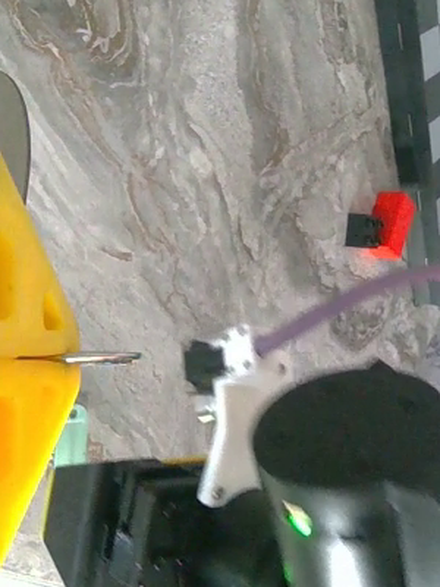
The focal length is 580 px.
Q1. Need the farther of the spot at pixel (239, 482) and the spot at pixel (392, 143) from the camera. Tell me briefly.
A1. The spot at pixel (392, 143).

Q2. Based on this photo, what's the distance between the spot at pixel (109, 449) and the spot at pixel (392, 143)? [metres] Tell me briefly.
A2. Straight line: 0.42 meters.

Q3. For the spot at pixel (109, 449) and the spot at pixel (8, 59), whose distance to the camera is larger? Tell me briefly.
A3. the spot at pixel (109, 449)

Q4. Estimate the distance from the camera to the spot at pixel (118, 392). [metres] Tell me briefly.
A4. Estimated at 0.38 meters.

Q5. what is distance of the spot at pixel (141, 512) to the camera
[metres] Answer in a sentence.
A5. It's about 0.22 meters away.

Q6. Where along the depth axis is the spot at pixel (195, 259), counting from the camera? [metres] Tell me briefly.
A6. 0.41 meters.

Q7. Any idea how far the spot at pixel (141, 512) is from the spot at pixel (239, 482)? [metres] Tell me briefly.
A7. Around 0.04 meters, point to point.

